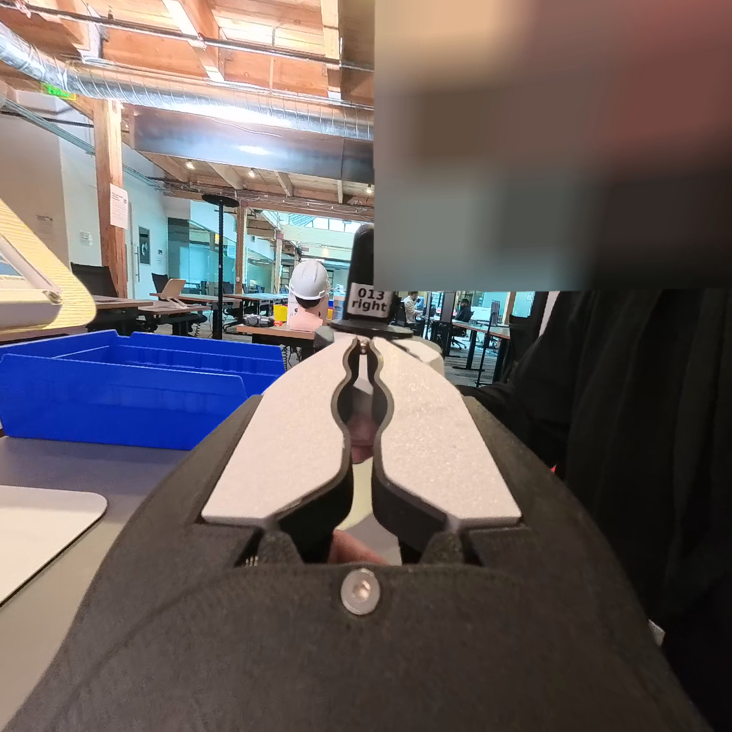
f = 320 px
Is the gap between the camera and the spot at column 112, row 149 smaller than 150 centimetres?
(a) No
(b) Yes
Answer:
a
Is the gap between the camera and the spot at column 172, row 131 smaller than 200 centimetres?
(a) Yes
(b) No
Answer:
b
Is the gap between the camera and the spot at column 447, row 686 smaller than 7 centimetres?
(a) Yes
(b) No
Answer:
a
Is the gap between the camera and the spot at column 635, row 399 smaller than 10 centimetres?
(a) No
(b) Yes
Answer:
a
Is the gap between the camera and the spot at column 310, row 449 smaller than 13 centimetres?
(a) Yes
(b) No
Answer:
a
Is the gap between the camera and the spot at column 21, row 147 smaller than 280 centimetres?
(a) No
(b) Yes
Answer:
a
